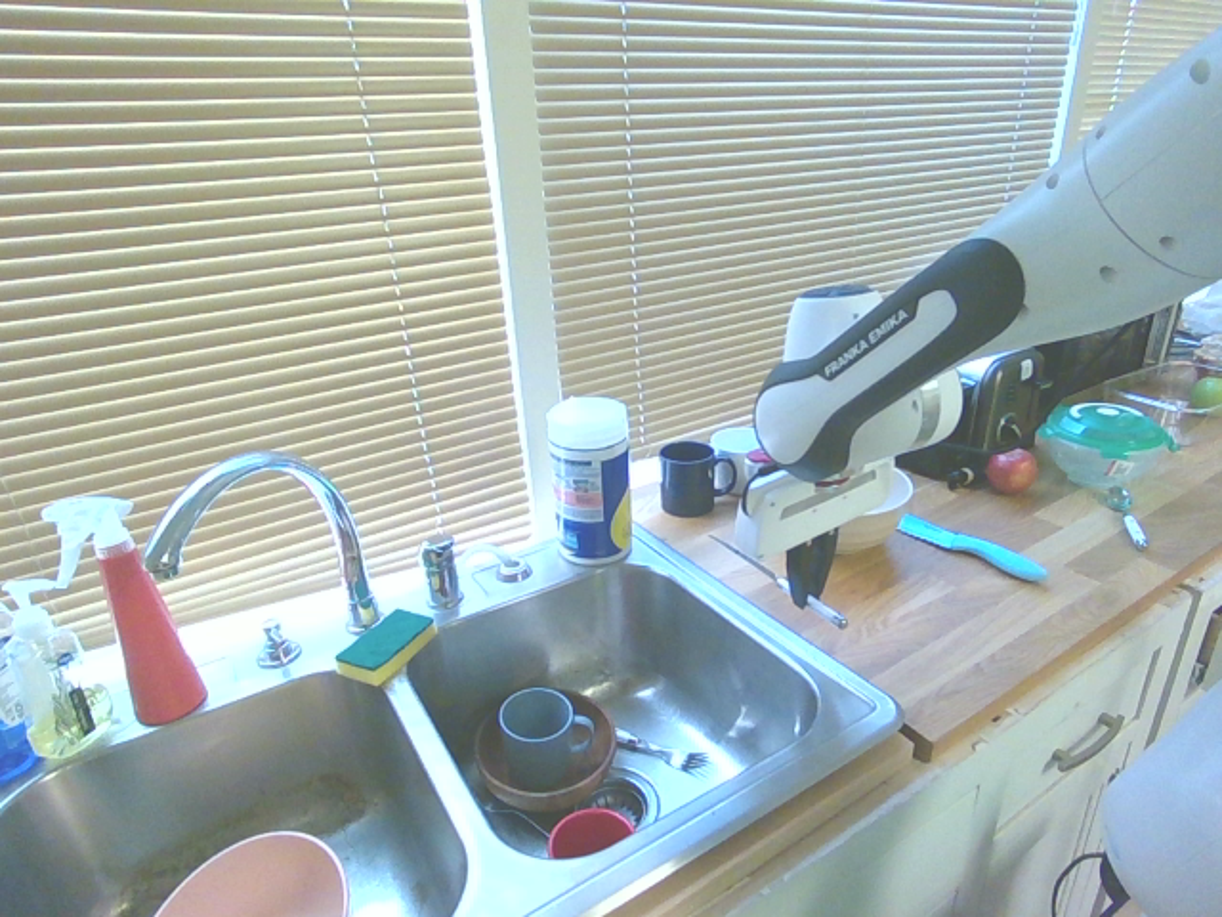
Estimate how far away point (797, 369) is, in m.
0.591
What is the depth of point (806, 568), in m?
0.810
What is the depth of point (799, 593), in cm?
83.8
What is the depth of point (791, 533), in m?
0.762
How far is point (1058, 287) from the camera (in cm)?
43.7
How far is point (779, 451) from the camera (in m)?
0.612
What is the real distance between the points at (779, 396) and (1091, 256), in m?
0.233
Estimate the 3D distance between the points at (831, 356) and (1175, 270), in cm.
20.6
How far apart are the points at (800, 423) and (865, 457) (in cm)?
7.1
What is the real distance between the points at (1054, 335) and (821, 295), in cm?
24.4
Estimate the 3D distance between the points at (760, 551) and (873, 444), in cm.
18.4
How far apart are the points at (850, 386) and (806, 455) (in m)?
0.072
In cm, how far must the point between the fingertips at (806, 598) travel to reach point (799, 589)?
2.5
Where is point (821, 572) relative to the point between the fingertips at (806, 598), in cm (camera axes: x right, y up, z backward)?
1.1, 3.3, 2.2
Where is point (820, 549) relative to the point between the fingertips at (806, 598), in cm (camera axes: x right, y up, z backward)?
0.6, 6.0, 3.2
